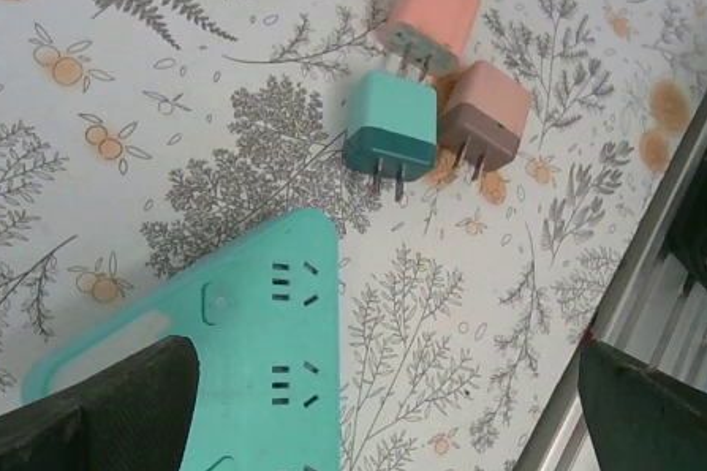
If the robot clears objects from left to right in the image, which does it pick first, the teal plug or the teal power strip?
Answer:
the teal power strip
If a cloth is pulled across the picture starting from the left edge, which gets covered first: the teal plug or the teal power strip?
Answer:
the teal power strip
